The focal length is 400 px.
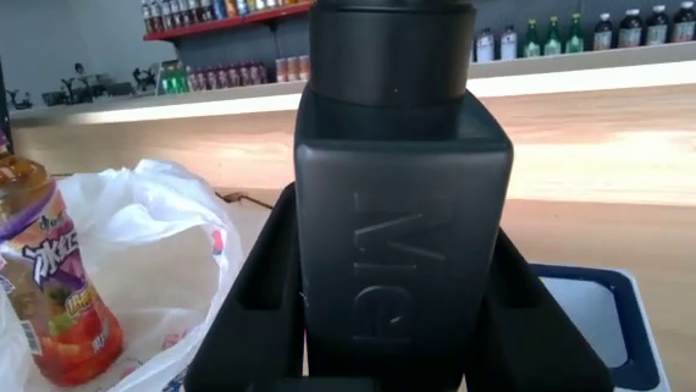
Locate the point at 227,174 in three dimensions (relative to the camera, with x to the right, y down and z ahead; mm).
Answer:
(-220, -40, 734)

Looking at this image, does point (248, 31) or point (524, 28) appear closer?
point (524, 28)

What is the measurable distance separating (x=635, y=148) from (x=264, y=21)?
2184 millimetres

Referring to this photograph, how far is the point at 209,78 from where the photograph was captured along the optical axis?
231.4 centimetres

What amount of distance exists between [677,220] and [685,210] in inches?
1.16

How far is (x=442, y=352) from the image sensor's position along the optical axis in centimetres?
8.2

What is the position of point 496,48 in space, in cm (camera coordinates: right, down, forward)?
(70.2, -69.8, 189.3)

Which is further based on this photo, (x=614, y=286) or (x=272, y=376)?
(x=614, y=286)

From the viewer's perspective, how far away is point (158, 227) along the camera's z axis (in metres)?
0.34

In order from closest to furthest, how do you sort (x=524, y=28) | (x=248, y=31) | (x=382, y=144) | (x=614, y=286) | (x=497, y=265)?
(x=382, y=144) → (x=497, y=265) → (x=614, y=286) → (x=524, y=28) → (x=248, y=31)

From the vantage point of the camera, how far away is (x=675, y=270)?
367mm

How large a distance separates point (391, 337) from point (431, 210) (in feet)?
0.10

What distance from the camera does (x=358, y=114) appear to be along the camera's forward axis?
0.228ft

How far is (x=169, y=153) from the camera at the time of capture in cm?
76.8

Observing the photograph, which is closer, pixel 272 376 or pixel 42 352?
pixel 272 376

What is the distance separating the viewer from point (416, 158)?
0.06m

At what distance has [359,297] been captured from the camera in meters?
0.07

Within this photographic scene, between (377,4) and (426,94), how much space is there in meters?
0.02

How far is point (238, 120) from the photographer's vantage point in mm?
660

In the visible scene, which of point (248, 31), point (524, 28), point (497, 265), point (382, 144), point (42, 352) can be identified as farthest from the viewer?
point (248, 31)

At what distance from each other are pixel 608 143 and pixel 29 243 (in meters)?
0.58

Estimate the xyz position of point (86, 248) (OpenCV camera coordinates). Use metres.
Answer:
(-0.221, 0.045, 0.335)

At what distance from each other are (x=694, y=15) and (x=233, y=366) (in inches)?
82.63
